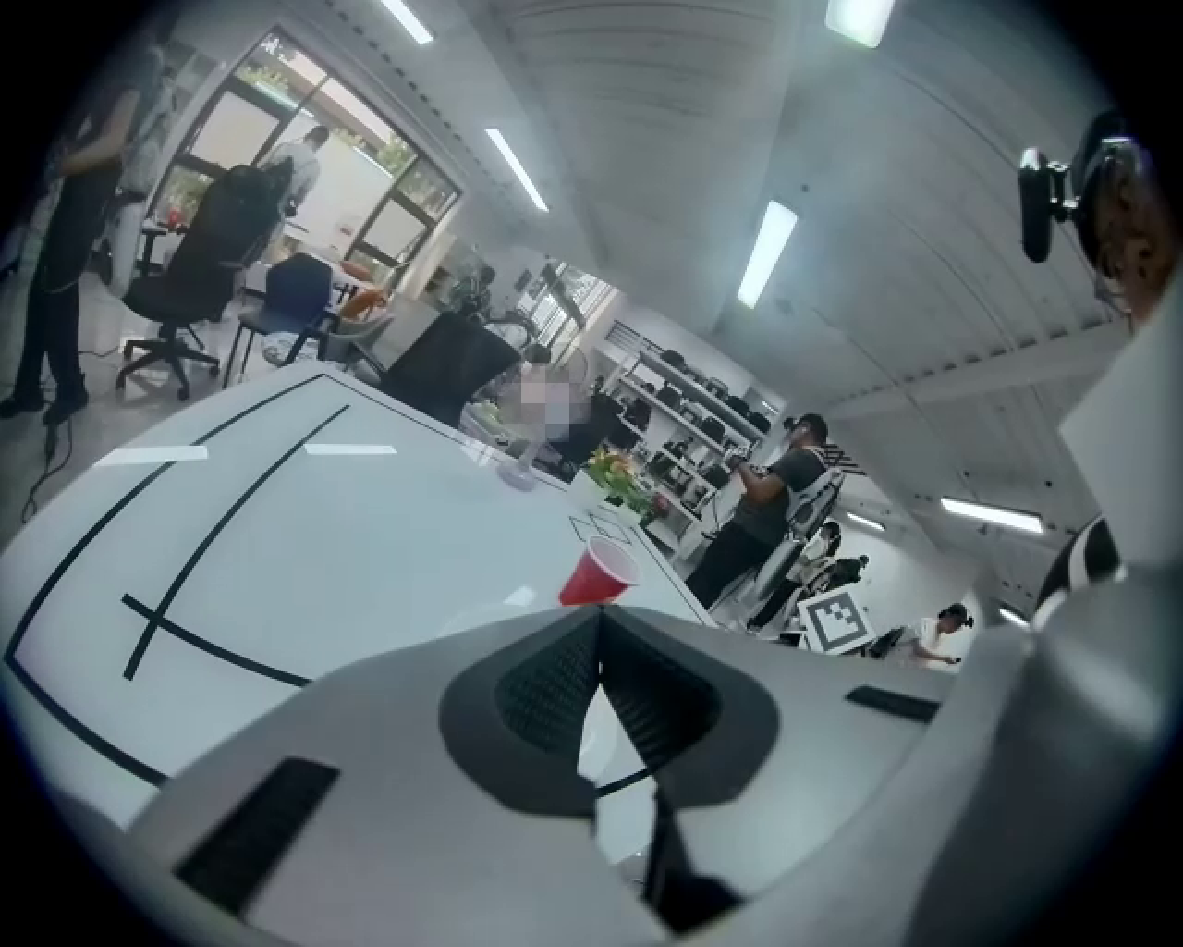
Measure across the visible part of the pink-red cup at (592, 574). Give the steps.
Real size ≈ 5.5 cm
Edge pixels: (576, 566), (623, 591)
Size in pixels = √((623 - 576)² + (591 - 566)²) = 53 px
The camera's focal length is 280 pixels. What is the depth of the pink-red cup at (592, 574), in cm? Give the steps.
Depth = focal length × real size / size in pixels = 280 × 5.5 / 53 = 29.1 cm
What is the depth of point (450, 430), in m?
0.498
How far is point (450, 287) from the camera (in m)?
3.377
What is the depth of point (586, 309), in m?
4.008
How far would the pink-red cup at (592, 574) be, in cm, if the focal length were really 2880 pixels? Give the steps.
Depth = focal length × real size / size in pixels = 2880 × 5.5 / 53 = 298.9 cm
